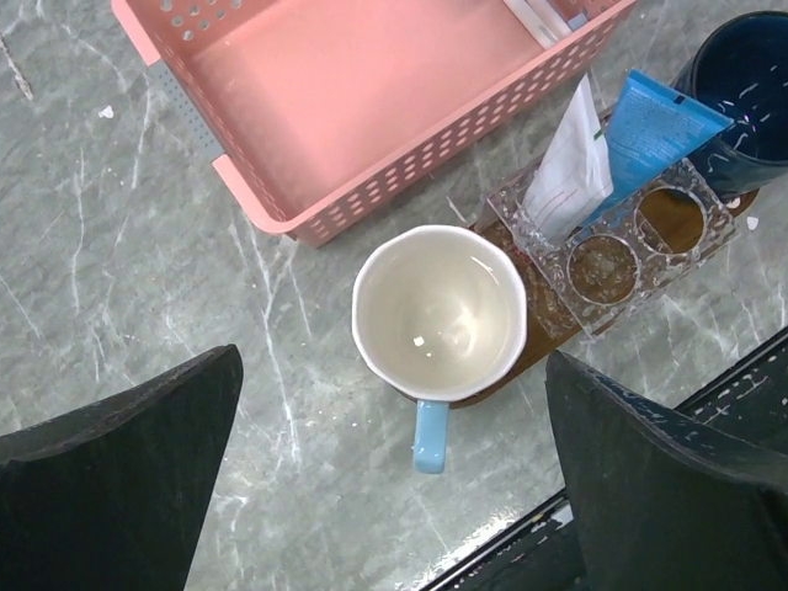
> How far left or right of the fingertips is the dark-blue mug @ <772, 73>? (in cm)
Right 22.3 centimeters
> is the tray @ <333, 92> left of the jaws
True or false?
True
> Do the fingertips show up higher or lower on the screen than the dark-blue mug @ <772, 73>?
Lower
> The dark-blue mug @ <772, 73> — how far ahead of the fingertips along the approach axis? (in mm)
231 millimeters
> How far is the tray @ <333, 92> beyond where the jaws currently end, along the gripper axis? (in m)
0.304 meters
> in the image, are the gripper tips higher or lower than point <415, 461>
Higher
